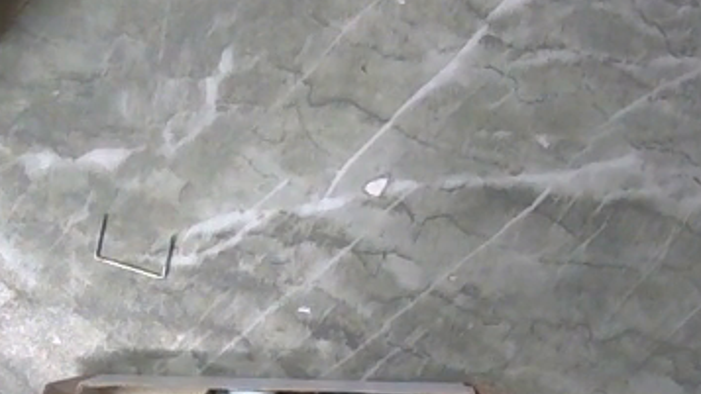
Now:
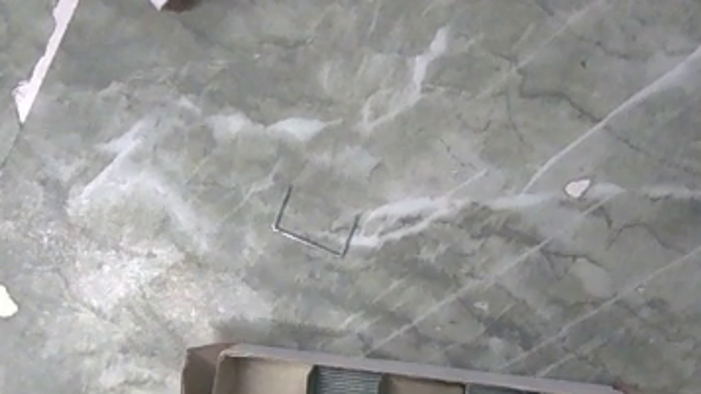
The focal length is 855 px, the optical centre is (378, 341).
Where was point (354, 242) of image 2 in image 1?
[174, 262]
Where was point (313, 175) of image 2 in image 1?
[126, 202]
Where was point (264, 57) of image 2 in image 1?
[63, 93]
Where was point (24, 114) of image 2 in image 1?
out of view
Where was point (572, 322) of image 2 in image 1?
[392, 316]
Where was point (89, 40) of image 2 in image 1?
out of view
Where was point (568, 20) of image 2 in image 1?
[343, 29]
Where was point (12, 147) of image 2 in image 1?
out of view
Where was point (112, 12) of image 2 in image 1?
out of view
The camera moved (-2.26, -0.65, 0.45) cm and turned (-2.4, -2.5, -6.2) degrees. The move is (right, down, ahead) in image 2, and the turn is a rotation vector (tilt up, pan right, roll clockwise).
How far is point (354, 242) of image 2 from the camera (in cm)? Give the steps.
Same point in image 1: (174, 262)
Lens distortion: small
With the camera's turn undone = (174, 262) rotated by (2.4, 2.5, 6.2) degrees = (224, 207)
Shift in x = 224 - 354 = -130 px
Pixels from centre = 224 - 378 = -154 px
Depth = (focal length * move right - pixels from centre * move ahead) / shift = (855 * (-2.26) - (-154) * 0.45) / (-130) = (-1932.3 - (-69.3)) / (-130) = -1863 / (-130) = 14.3 cm
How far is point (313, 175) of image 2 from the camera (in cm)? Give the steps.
Same point in image 1: (126, 202)
Lens distortion: small
With the camera's turn undone = (126, 202) rotated by (2.4, 2.5, 6.2) degrees = (182, 142)
Shift in x = 182 - 313 = -131 px
Pixels from centre = 182 - 378 = -196 px
Depth = (focal length * move right - pixels from centre * move ahead) / shift = (855 * (-2.26) - (-196) * 0.45) / (-131) = (-1932.3 - (-88.2)) / (-131) = -1844.1 / (-131) = 14.1 cm
